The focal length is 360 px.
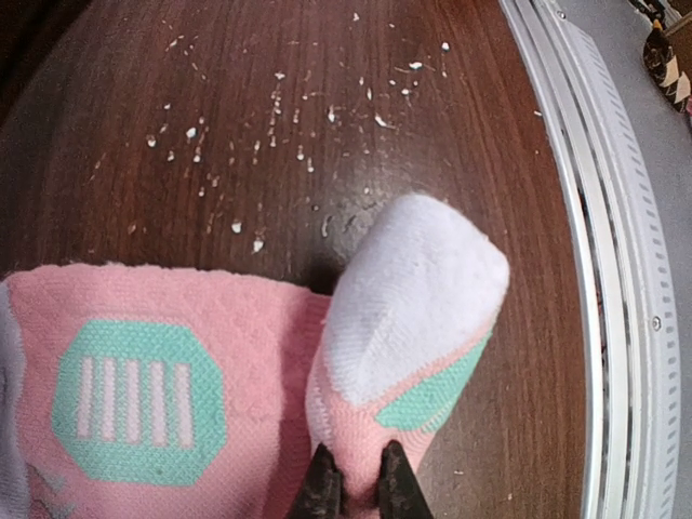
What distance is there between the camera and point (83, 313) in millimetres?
83

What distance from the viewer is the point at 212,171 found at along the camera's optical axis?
11.6cm

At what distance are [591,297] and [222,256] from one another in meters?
0.180

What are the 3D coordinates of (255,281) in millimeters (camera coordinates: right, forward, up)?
(-30, 108, -3)

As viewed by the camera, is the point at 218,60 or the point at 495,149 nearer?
the point at 218,60

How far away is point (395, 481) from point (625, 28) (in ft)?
1.972

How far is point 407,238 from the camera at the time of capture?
0.294 feet

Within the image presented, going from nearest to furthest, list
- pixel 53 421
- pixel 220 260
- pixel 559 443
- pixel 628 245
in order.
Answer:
pixel 53 421 < pixel 220 260 < pixel 559 443 < pixel 628 245

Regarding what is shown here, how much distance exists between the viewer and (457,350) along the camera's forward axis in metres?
0.088

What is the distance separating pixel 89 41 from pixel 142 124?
60 mm

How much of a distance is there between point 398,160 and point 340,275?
0.055 m

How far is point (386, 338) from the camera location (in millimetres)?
83

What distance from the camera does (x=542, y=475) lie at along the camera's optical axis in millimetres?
135

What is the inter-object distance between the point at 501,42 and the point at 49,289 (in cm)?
26.8

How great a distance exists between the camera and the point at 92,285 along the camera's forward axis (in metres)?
0.086

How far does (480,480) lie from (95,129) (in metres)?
0.201

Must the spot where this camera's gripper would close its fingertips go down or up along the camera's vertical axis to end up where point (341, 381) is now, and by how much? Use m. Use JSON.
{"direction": "up", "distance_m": 0.027}

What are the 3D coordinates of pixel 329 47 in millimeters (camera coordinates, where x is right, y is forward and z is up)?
(-12, 145, 102)

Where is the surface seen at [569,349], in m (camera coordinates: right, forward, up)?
(0.104, 0.155, -0.039)

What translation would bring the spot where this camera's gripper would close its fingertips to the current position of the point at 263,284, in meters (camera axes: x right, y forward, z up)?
(-0.029, 0.015, 0.049)

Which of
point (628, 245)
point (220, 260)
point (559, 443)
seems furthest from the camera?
point (628, 245)

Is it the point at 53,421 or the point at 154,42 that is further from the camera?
the point at 154,42

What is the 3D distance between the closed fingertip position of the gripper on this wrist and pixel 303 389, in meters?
0.026

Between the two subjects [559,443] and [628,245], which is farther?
[628,245]

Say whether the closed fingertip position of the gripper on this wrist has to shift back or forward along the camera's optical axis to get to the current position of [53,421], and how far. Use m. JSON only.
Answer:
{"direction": "back", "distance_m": 0.021}

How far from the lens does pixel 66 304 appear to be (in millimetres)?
82

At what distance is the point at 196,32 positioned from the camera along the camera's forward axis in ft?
0.409
